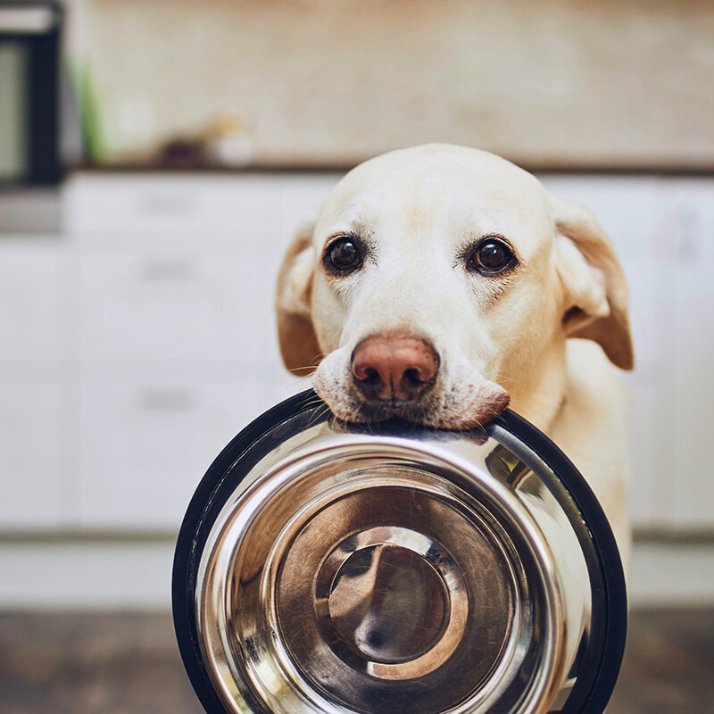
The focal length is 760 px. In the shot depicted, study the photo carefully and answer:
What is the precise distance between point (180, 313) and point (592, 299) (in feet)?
5.11

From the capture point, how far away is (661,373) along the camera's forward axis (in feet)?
6.77

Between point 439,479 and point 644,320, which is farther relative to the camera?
point 644,320

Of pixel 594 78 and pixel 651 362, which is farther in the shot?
pixel 594 78

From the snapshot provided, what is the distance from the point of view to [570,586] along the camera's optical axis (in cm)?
38

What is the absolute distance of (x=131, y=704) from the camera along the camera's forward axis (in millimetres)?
1395

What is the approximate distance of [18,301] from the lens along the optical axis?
2.09 m

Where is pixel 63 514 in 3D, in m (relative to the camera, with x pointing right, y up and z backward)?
(-0.80, -0.43, -2.07)

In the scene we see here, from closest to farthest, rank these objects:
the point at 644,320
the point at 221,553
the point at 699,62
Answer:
the point at 221,553 → the point at 644,320 → the point at 699,62

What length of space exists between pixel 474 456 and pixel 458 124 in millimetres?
2627

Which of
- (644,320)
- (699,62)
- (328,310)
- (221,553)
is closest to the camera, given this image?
(221,553)

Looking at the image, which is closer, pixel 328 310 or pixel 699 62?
pixel 328 310

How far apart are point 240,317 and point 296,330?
128 centimetres

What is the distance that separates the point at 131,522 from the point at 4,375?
54cm

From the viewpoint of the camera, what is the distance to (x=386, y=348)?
0.46 meters

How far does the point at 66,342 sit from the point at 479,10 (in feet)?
6.08

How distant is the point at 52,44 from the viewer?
217 centimetres

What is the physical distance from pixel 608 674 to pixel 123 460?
6.09 ft

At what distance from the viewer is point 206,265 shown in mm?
2082

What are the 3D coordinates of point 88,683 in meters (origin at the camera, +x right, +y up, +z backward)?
(-0.52, -0.63, -1.48)

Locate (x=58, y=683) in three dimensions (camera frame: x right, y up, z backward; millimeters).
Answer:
(-581, -635, -1483)

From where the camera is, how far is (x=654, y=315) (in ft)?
6.75

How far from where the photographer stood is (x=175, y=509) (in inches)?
81.7
